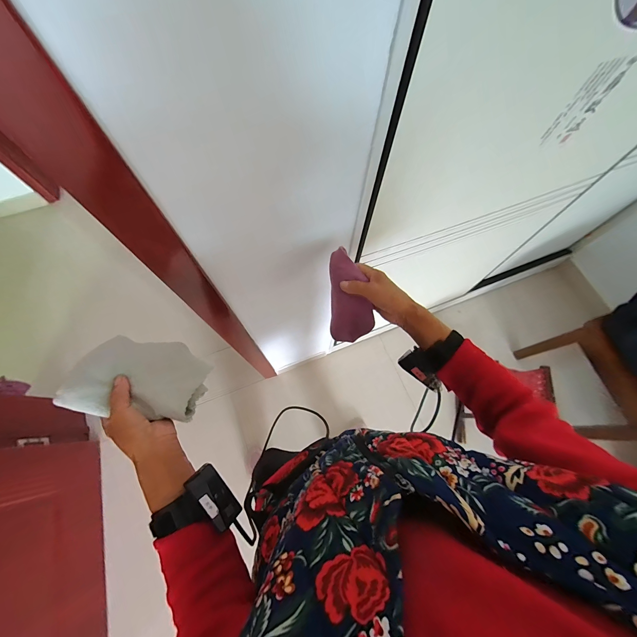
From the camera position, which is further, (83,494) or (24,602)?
(83,494)

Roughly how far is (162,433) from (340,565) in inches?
10.84

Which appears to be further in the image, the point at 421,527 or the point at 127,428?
the point at 127,428

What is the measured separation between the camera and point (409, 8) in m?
0.25

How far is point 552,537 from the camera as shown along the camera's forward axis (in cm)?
17.8

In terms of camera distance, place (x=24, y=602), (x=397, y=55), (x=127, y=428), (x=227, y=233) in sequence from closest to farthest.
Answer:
1. (x=397, y=55)
2. (x=127, y=428)
3. (x=227, y=233)
4. (x=24, y=602)

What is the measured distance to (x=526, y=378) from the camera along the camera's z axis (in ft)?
3.75

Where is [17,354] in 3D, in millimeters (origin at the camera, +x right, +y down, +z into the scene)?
(-1428, 170, 1380)

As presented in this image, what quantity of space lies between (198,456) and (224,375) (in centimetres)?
34.0

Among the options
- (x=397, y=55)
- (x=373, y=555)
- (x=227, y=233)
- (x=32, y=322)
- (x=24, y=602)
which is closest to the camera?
(x=373, y=555)

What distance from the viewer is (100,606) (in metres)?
1.08

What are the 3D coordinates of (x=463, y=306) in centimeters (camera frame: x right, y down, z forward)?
(75.3, -6.5, 149.0)

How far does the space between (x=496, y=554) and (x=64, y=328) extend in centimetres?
193.0

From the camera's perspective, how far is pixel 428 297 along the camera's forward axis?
5.032 feet

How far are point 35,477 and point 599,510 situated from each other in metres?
1.49

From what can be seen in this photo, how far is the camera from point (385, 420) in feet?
4.29

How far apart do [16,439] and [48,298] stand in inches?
29.82

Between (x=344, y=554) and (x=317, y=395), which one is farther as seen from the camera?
(x=317, y=395)

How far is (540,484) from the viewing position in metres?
0.21

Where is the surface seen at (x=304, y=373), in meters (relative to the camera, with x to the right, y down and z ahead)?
(-0.068, 0.272, 1.432)

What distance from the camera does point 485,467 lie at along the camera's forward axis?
0.25 metres

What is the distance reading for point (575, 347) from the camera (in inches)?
45.79

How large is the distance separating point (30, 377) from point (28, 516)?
2.402ft
